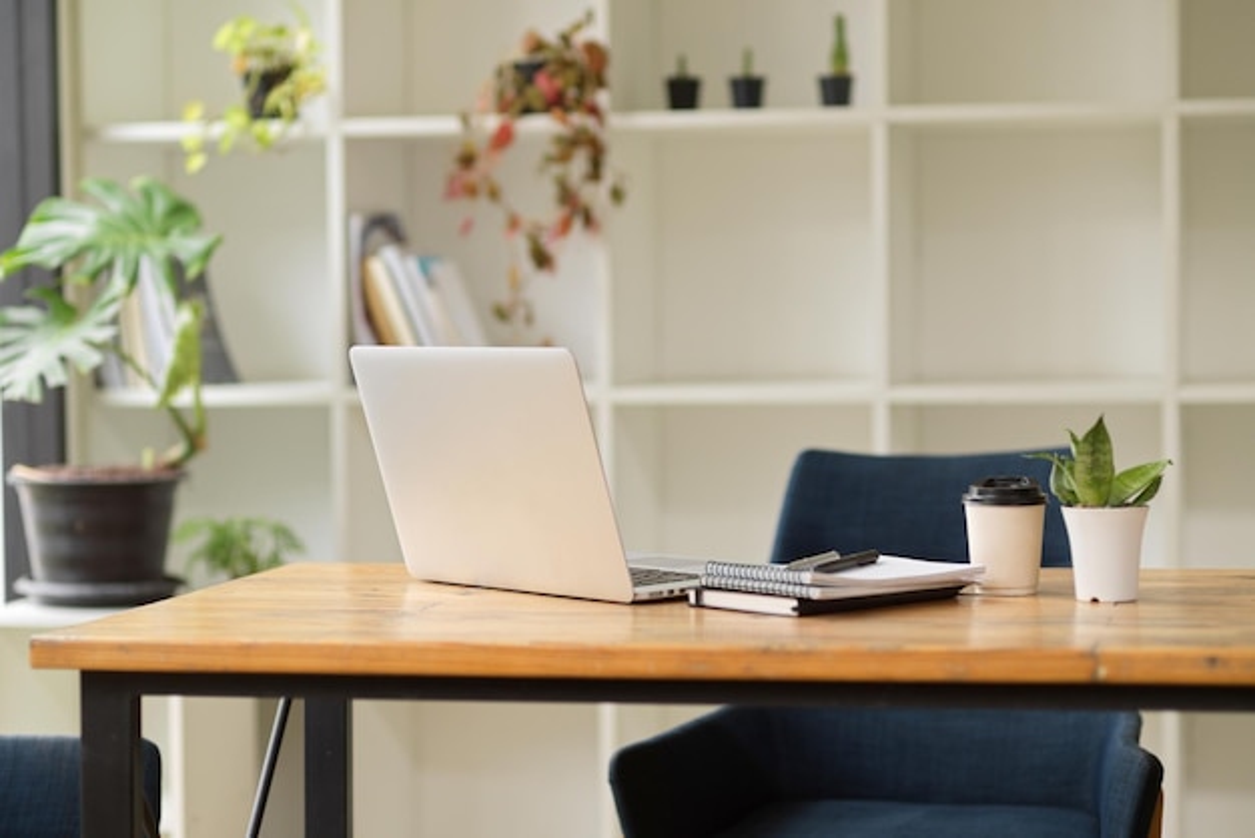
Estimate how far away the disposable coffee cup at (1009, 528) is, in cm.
305.4
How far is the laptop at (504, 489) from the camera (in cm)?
307.9
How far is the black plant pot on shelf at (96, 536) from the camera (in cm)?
532.6
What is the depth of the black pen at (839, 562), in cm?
295.8
